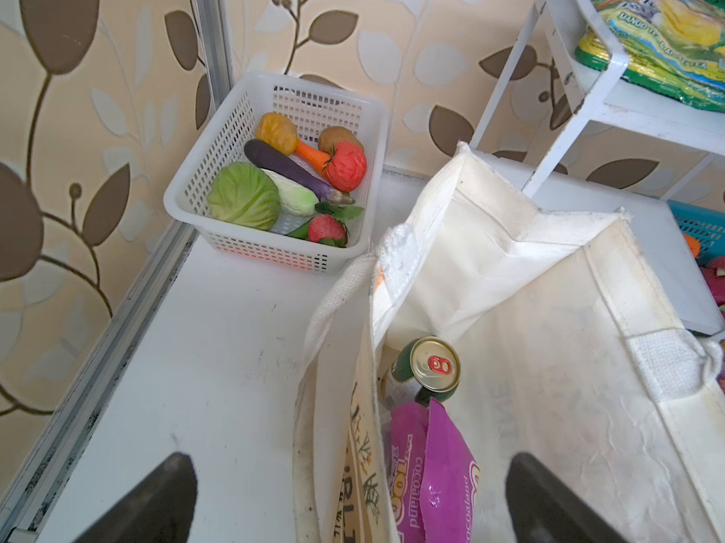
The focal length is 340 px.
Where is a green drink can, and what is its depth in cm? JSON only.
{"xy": [422, 376], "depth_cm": 34.0}
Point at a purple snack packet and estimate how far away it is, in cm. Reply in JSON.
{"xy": [450, 481], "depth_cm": 26.2}
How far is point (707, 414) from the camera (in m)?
0.20
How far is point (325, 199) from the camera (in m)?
0.56
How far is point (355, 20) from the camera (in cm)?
52.9
